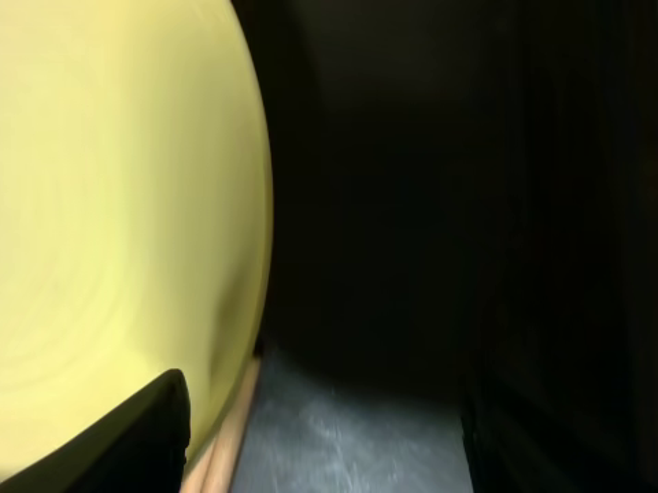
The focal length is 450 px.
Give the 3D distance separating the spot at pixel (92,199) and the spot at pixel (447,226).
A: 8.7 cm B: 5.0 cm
A: 8.7 cm
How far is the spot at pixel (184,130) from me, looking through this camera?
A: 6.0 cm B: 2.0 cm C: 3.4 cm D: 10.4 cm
D: 10.4 cm
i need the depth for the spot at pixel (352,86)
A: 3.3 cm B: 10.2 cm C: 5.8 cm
B: 10.2 cm
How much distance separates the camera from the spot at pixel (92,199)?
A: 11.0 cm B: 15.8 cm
A: 11.0 cm
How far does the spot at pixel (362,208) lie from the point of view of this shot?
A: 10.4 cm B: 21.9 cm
A: 10.4 cm
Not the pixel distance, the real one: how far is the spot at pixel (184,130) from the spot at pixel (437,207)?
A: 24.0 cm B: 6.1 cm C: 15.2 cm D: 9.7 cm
B: 6.1 cm
